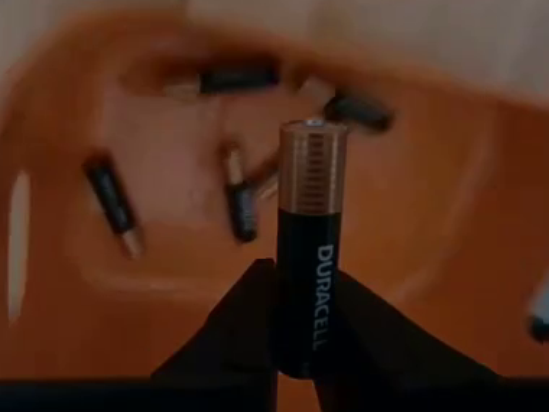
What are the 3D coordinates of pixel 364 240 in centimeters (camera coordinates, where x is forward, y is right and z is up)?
(22.4, 4.2, -1.6)

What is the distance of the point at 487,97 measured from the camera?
0.655 ft

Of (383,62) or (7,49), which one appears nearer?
(7,49)

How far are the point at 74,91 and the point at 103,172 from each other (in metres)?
0.032

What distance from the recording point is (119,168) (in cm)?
18.0

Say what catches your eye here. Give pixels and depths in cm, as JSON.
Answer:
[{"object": "orange bin", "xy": [474, 240], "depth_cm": 22.1}]

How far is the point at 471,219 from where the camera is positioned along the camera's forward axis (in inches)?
8.73

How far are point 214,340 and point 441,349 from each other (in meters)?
0.032

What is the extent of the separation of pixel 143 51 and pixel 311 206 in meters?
0.112

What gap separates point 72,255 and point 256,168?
0.275 feet

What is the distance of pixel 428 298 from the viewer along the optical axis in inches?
9.28

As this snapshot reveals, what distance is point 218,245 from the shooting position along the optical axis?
20.7 centimetres

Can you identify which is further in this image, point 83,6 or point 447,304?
point 447,304

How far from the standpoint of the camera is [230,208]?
0.644 feet

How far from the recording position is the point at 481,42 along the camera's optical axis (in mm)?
195

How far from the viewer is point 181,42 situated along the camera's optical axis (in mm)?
163

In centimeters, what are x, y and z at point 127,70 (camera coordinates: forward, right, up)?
(16.3, -5.2, 4.8)

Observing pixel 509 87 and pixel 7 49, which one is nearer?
pixel 7 49
